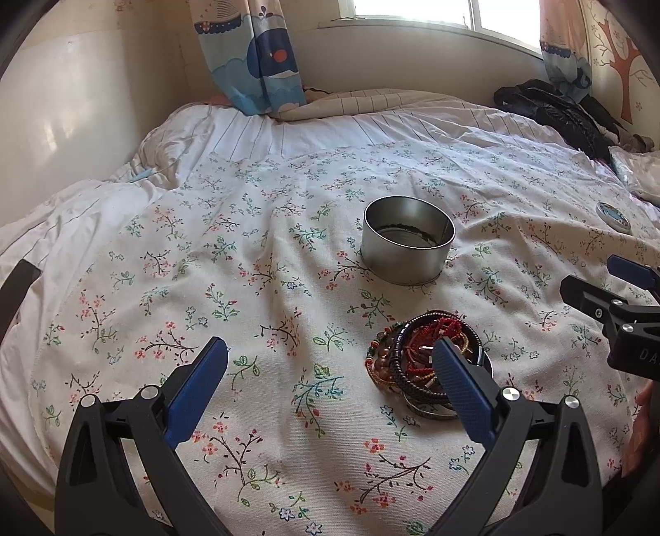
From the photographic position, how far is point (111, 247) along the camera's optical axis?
0.246 m

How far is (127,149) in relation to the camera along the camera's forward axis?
0.575 m

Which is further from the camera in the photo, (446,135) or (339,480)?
(446,135)

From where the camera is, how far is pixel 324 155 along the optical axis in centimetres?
54.3

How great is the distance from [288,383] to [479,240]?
27.6cm

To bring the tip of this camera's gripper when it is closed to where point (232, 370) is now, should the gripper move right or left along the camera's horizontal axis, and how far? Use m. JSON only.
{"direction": "left", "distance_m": 0.075}

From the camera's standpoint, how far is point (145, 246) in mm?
294

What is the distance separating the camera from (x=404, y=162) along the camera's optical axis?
0.464 meters

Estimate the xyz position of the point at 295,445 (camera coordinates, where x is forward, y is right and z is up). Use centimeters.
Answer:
(13.3, -2.0, -11.3)

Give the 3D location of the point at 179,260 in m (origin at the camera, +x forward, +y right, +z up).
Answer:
(0.302, -0.199, 0.011)

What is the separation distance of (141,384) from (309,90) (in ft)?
3.701

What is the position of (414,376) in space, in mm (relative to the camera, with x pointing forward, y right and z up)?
(155, 59, -73)

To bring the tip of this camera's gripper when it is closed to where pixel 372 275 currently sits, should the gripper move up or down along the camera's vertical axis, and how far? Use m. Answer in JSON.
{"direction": "up", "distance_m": 0.028}

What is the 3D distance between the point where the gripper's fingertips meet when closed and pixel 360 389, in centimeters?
5.9

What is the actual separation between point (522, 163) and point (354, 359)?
2.022ft

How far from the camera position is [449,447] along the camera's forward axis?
11.7cm

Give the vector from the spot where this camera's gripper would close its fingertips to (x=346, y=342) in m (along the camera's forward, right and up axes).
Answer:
(0.075, 0.016, -0.026)

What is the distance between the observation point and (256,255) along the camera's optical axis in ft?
1.035

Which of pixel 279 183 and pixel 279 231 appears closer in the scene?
pixel 279 231

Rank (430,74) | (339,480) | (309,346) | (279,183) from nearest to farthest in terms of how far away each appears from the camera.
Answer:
(339,480), (309,346), (279,183), (430,74)

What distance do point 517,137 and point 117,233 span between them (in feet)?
3.459

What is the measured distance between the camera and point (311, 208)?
360 mm

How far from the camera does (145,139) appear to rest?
0.596 metres

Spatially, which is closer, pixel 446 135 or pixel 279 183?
pixel 279 183

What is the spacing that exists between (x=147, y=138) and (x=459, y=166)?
2.921ft

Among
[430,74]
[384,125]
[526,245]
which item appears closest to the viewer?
[526,245]

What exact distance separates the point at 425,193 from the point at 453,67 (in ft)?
3.293
